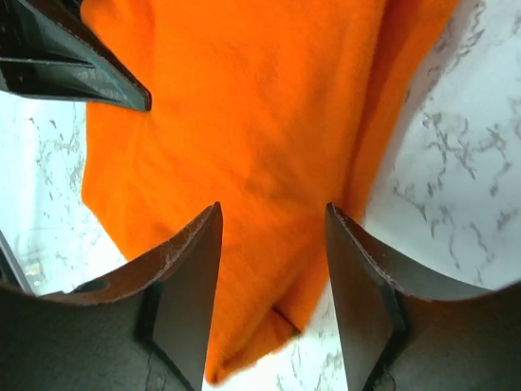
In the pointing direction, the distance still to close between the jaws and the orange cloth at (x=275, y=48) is 61 mm.
